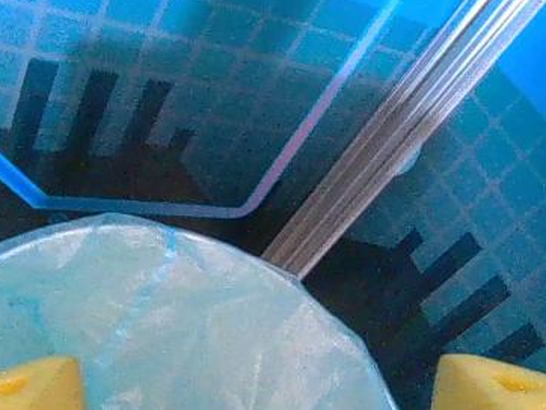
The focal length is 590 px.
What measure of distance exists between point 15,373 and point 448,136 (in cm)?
48.6

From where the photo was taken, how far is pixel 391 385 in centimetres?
56.9

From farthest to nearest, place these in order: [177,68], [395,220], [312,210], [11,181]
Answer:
[312,210], [395,220], [11,181], [177,68]

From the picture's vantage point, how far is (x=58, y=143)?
0.45 meters

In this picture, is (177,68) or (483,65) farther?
(483,65)

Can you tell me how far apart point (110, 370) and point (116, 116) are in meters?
0.19

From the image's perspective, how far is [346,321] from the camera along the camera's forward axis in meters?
0.62

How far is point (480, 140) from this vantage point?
1.625ft

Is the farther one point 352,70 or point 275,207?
point 275,207

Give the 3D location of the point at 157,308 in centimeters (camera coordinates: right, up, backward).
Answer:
(-7.0, -6.2, -36.0)

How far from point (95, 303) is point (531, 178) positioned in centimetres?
33.1

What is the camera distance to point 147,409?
1.203 feet

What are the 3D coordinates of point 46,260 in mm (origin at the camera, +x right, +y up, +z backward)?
(-115, -28, -296)

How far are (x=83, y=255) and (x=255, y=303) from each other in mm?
106

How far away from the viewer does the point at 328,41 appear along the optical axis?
0.46 meters

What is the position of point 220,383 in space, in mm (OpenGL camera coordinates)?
(-32, -110, -370)

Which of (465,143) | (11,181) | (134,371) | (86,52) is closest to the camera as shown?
(134,371)

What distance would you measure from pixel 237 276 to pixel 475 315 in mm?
242

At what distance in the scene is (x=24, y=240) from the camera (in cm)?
29.3

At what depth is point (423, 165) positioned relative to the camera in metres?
0.55

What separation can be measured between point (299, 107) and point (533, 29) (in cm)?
19.4

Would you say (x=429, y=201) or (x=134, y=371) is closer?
(x=134, y=371)

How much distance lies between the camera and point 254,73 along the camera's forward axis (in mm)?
463
